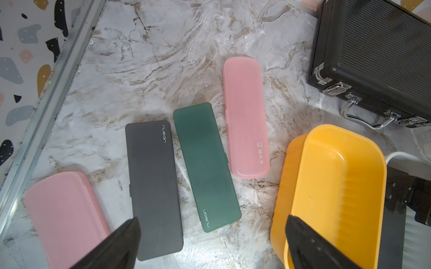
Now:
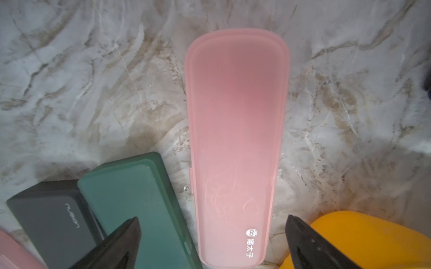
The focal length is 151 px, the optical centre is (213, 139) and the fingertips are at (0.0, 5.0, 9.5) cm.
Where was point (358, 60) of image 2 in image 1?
[282, 72]
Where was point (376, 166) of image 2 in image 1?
[304, 115]
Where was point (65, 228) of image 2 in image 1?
[156, 143]
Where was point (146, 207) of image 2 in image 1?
[206, 128]
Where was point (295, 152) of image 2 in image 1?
[270, 108]
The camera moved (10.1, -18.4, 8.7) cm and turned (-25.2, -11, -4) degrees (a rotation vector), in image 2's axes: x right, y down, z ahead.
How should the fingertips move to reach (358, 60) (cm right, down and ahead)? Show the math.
Match in image 1: (282, 72)
Lens distortion: small, but non-square pixels can throw off triangulation
Depth by eye ≈ 11.8 cm
Right of the camera ≈ 11.4 cm
Down from the camera ≈ -5.8 cm
Offset = (right, down, depth) − fingertips = (11.4, -5.8, 11.8) − (0.0, 5.0, 9.5) = (11.4, -10.8, 2.3) cm
Is that point where the fingertips would close? no
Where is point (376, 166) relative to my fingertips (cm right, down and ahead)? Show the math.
Match in image 1: (304, 115)
Lens distortion: small
Corrected for the turn = (304, 115) rotated by (25.2, 11, 4) degrees = (380, 35)
Disparity in y = 35 − 166 = -131 px
Pixels from centre = 35 − 139 = -104 px
Depth = (focal length × move down − pixels from centre × move ahead) ÷ disparity = (151 × (-18.4) − (-104) × 8.7) ÷ (-131) = (-2778.4 − (-904.8)) ÷ (-131) = -1873.6 ÷ (-131) = 14.3 cm
Right of the camera ≈ 15.5 cm
Down from the camera ≈ 2.4 cm
Offset = (right, down, depth) − fingertips = (15.5, 2.4, 14.3) − (0.0, 5.0, 9.5) = (15.5, -2.6, 4.8) cm
Is that point where the fingertips would close? no
